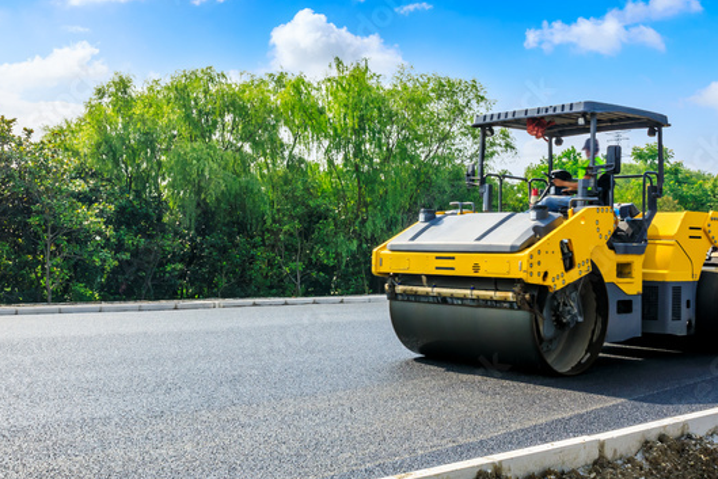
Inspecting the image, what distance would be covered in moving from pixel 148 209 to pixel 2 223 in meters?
4.11

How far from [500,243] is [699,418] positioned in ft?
7.46

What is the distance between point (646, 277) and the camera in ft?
25.4

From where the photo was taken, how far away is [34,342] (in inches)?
358

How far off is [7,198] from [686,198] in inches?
1839

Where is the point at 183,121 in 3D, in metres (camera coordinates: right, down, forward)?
(-4.86, -3.29, 22.02)

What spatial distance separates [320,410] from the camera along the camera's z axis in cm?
563

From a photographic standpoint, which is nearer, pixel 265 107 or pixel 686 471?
pixel 686 471

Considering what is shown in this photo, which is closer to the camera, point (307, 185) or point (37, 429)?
point (37, 429)

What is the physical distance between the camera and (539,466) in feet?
12.6

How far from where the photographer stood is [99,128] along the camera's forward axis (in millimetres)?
20805

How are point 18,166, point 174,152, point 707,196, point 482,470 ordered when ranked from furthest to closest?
1. point 707,196
2. point 174,152
3. point 18,166
4. point 482,470

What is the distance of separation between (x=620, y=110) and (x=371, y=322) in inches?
202

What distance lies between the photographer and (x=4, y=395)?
19.6 feet

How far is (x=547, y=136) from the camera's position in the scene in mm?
8128

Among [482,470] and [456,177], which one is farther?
[456,177]

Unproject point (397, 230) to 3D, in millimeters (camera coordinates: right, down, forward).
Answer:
(1111, -308, 24061)

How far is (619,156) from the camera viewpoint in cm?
740

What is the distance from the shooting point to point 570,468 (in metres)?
3.95

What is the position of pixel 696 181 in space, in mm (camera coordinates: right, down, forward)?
(23638, -4173, 57550)

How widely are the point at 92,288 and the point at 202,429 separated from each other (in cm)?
1509

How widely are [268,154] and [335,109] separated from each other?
2.60 m

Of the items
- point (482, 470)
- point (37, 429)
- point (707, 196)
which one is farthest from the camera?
point (707, 196)
